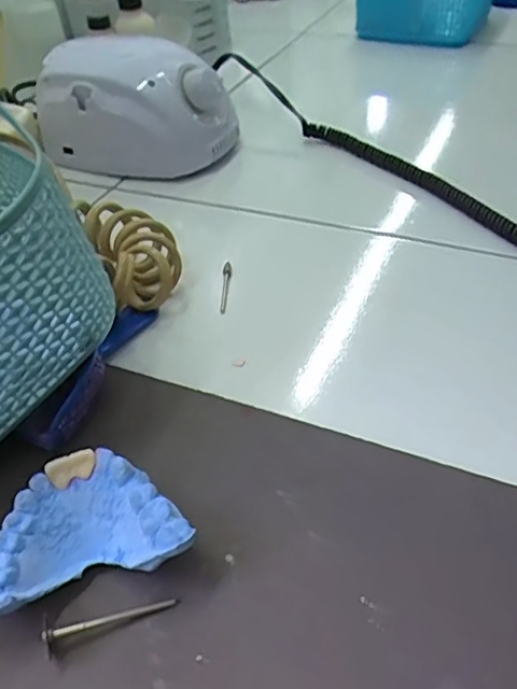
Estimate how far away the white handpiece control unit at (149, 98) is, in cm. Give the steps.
Opposite edges: (36, 108), (235, 108)
Actual size: about 15.5 cm
Size in the image = 235 - 36 = 199 px
Focal length: about 600 px
Depth = focal length * actual size / size in the image = 600 * 15.5 / 199 = 46.7 cm
